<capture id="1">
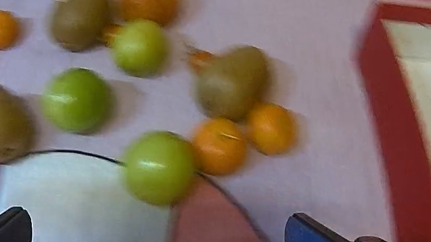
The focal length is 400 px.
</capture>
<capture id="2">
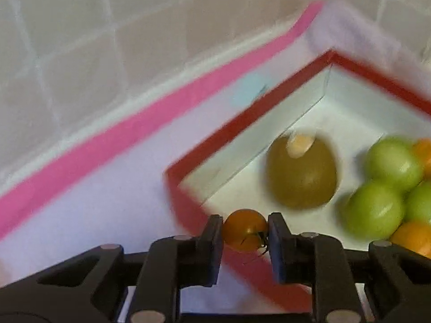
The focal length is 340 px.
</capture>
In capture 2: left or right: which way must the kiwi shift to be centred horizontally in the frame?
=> left
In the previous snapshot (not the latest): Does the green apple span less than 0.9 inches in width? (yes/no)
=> No.
